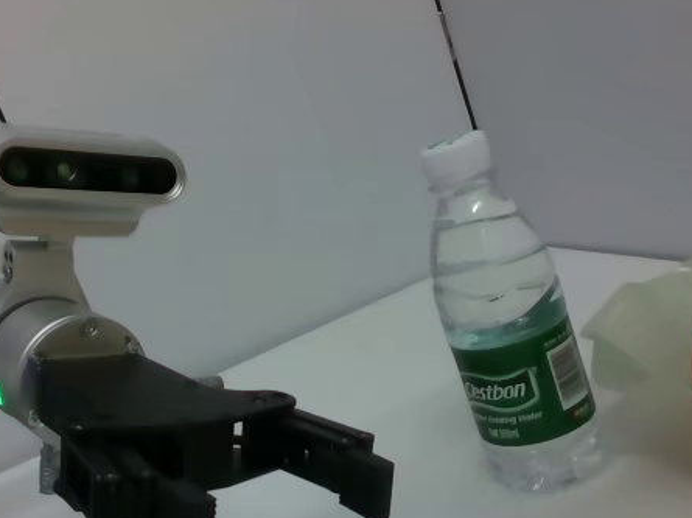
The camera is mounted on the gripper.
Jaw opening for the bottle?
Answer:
2.3 inches.
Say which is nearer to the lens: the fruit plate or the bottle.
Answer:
The bottle.
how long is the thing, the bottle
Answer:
7.0 inches.
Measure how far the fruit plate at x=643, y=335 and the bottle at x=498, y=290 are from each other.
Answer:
4.7 inches.
